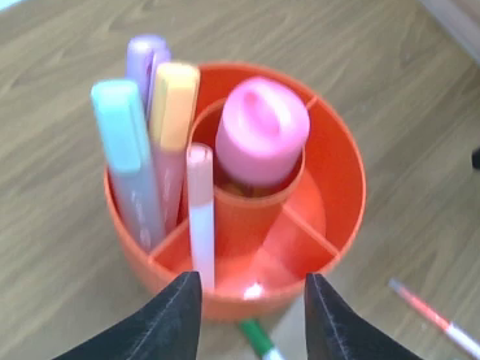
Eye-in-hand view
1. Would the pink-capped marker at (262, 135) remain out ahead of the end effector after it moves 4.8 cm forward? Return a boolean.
true
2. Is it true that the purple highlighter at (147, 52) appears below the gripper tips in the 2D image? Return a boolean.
false
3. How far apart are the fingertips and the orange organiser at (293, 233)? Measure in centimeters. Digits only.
15.0
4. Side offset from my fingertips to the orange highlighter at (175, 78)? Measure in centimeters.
4.3 to the left
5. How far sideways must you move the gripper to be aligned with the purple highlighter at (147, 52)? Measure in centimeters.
5.9 to the left
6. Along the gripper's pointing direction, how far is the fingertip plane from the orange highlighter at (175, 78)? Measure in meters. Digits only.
0.140
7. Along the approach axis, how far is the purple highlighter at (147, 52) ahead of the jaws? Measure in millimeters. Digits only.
153
